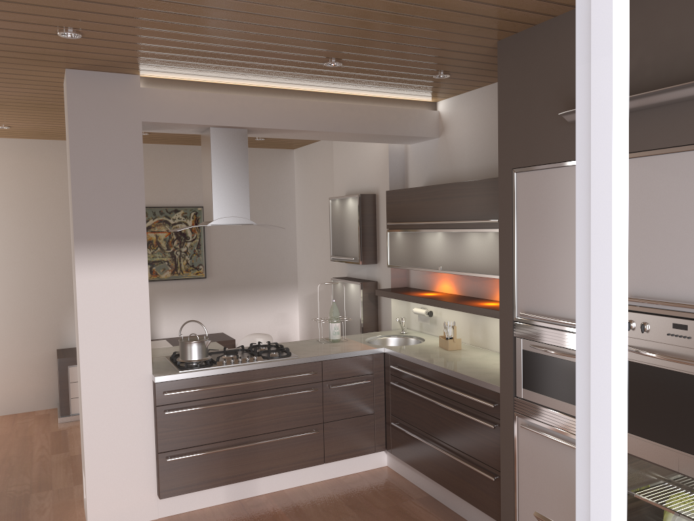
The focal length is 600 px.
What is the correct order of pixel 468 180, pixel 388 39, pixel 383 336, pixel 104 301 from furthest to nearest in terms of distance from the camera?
pixel 383 336
pixel 468 180
pixel 104 301
pixel 388 39

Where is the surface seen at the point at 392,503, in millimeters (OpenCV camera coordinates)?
(294, 1557, 3864)

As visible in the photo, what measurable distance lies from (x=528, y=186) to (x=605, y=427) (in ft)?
8.27

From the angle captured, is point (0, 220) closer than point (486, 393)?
No

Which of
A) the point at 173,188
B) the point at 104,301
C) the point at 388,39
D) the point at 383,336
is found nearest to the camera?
the point at 388,39

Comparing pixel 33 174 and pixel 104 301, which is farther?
pixel 33 174

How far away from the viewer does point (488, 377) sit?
3.42 meters

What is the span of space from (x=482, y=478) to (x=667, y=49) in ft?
7.72

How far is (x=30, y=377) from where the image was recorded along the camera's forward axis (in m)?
5.99

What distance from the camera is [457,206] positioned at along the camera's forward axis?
3.87 meters

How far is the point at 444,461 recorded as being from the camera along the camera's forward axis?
3.71 m

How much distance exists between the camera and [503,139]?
3.05 metres

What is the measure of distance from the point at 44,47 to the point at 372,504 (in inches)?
127

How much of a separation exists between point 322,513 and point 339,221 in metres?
2.56

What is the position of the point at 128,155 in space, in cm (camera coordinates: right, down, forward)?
(-129, -62, 355)

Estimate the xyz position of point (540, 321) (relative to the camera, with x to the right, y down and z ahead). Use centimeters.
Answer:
(93, 29, 289)

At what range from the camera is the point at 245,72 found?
355cm

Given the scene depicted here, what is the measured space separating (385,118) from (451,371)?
1.86m

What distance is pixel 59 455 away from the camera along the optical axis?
15.8 ft

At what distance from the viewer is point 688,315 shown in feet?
7.26

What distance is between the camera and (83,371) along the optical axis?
11.5 feet

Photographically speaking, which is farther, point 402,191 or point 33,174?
point 33,174

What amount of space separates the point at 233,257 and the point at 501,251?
431 centimetres
